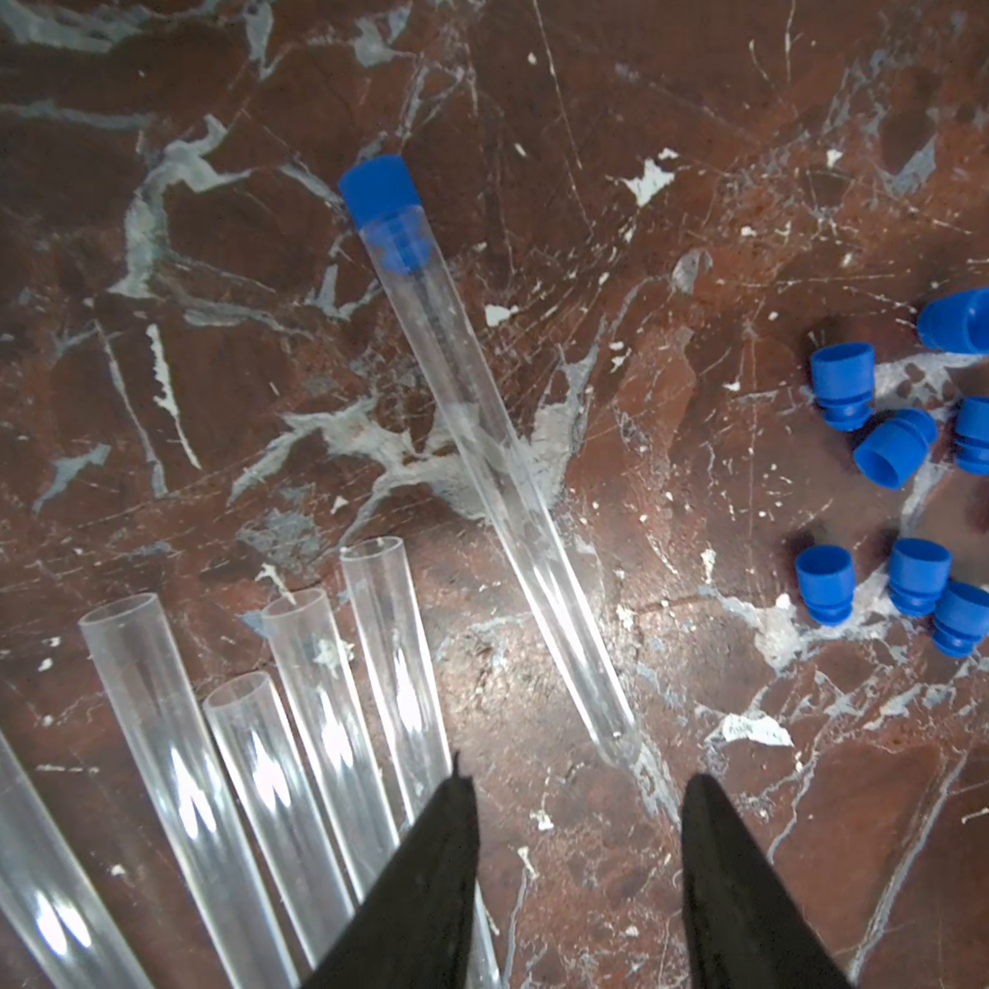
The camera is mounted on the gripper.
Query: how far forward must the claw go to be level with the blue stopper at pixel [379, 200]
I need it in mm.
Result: 70 mm more.
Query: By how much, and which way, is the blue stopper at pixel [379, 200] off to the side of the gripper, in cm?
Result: Just about 4.2 cm left.
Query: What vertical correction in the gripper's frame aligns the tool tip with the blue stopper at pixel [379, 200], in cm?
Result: The gripper should go 8.6 cm up.
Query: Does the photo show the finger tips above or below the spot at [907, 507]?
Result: In the photo, the finger tips are below the spot at [907, 507].
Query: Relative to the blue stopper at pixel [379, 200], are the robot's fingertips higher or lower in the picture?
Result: The robot's fingertips are lower in the picture.
